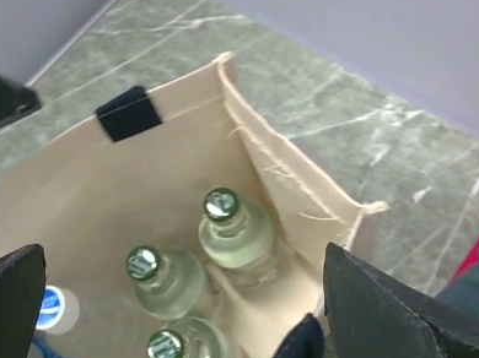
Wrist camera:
Question: Suppose the right side of the image were blacked out. Would the part of the bag at column 119, row 183 be hidden?
Answer: No.

Question: If this photo were rotated 180 degrees, would the bag at column 119, row 183 end up left of centre?
Answer: No.

